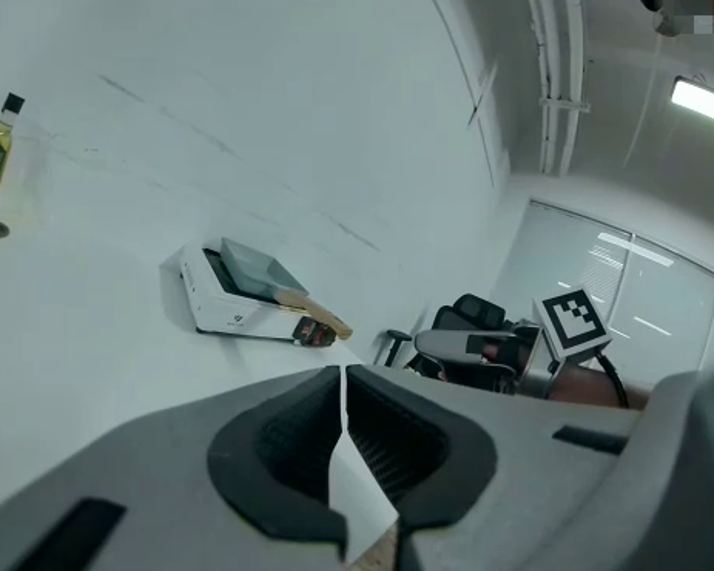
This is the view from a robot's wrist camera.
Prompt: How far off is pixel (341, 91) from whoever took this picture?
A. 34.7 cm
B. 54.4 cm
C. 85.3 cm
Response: B

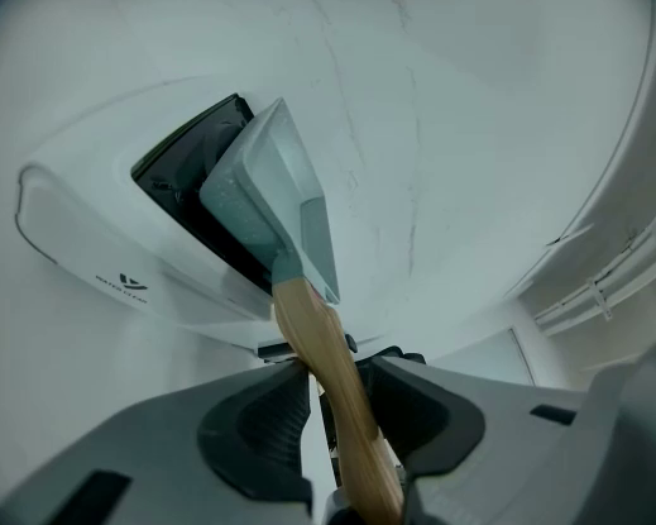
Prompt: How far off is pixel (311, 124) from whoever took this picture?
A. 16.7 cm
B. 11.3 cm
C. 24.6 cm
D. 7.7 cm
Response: C

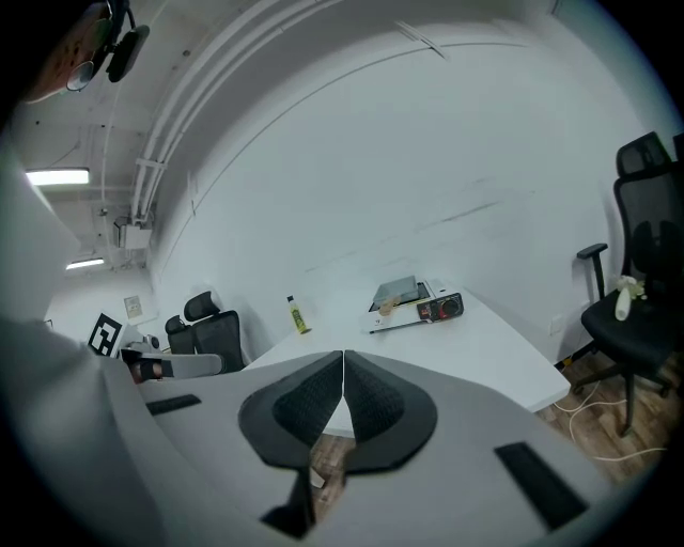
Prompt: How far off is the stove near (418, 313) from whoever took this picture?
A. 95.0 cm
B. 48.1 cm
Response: B

